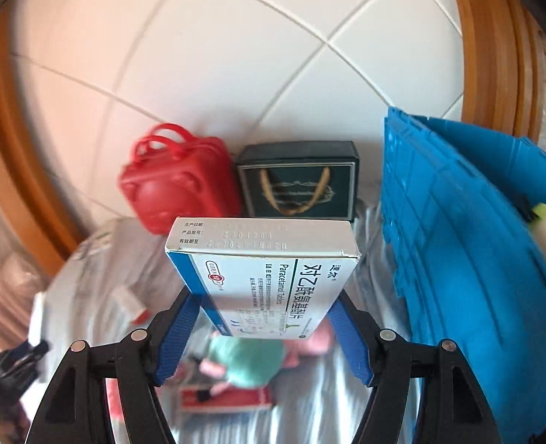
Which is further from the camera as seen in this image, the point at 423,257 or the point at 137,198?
the point at 137,198

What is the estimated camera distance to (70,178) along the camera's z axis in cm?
59.8

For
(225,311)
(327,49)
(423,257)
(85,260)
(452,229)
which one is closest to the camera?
(225,311)

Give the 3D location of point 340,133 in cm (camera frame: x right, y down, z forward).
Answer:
(18.7, -24.4, 58.1)

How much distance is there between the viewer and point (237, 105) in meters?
0.530

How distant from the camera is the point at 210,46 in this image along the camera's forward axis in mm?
421

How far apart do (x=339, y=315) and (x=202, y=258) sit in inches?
2.58

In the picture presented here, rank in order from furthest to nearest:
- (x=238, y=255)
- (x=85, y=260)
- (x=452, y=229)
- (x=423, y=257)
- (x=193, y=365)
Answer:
(x=85, y=260) > (x=193, y=365) > (x=423, y=257) > (x=452, y=229) > (x=238, y=255)

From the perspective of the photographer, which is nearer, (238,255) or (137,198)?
(238,255)

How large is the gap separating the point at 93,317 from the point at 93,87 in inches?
25.54

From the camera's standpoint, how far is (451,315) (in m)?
0.148

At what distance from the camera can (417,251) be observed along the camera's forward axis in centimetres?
24.1

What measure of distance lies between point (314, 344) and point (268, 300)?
0.228 metres

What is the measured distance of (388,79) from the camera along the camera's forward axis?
472 mm

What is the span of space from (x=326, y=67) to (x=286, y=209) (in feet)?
1.246

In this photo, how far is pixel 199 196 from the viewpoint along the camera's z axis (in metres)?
0.474

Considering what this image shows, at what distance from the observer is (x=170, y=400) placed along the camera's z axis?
0.888 feet

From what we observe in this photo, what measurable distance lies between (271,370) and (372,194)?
520 millimetres

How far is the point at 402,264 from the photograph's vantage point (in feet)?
0.970

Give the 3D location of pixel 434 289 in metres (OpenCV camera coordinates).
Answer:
(0.173, 0.070, 0.192)

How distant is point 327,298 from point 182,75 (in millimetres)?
603

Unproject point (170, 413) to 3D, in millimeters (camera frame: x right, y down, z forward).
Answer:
(-168, 319, 251)

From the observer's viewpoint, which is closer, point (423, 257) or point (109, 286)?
point (423, 257)
